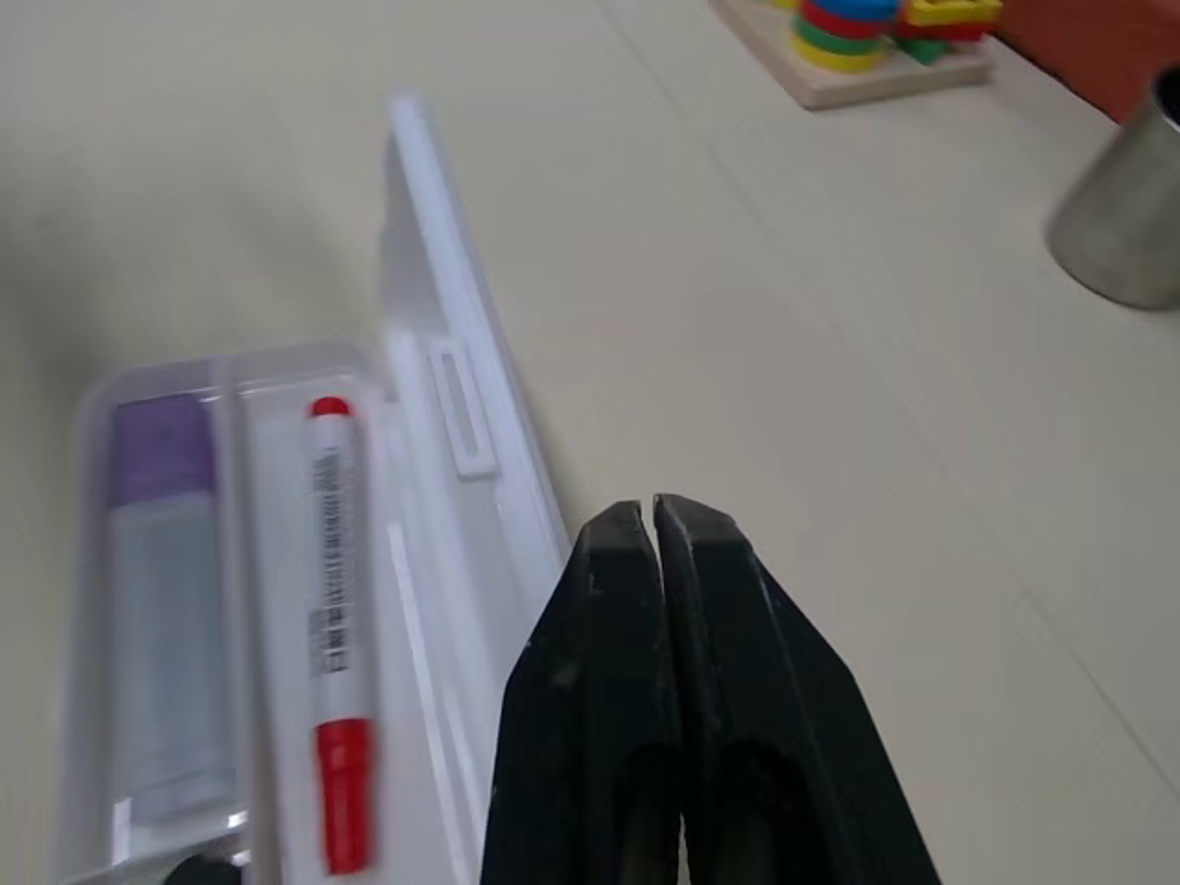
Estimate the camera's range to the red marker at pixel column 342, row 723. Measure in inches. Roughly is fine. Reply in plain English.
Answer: The z-distance from the camera to the red marker at pixel column 342, row 723 is 7 in.
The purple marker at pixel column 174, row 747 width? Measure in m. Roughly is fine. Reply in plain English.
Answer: The purple marker at pixel column 174, row 747 is roughly 0.03 m across.
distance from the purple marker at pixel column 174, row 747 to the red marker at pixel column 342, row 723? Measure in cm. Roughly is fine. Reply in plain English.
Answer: Measured point to point, the purple marker at pixel column 174, row 747 and the red marker at pixel column 342, row 723 are 4 cm apart.
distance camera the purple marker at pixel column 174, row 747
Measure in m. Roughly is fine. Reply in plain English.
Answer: Measured from the camera, the purple marker at pixel column 174, row 747 is 0.17 m away.
